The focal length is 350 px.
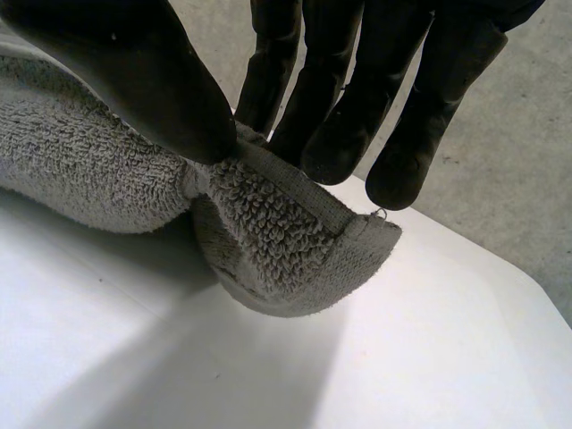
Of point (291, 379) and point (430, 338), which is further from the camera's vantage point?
point (430, 338)

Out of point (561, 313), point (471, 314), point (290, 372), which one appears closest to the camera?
point (290, 372)

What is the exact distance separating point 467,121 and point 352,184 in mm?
219

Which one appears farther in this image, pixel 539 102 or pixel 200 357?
pixel 539 102

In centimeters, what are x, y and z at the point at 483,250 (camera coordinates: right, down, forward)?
(35.9, 7.0, 62.4)

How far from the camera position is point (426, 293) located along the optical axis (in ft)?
1.197

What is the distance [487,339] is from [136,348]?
0.321 m

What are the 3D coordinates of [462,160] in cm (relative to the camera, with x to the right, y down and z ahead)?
(31.3, -8.9, 61.0)

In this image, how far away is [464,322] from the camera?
1.129 feet

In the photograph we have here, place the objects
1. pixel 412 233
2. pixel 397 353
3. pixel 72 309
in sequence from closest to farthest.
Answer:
1. pixel 72 309
2. pixel 397 353
3. pixel 412 233

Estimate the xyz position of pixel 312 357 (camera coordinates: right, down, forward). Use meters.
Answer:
(0.018, 0.088, 0.213)

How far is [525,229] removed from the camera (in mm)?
606

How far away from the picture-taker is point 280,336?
214mm

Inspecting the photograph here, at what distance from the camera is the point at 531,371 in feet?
1.042

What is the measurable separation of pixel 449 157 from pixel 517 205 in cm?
13.9

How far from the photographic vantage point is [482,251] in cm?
61.2

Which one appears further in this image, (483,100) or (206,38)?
(206,38)

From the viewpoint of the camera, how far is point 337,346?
232 millimetres

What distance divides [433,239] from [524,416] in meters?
0.319

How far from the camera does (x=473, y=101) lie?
0.580 meters

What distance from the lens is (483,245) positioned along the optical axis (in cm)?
63.7

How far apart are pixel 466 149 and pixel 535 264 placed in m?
0.239
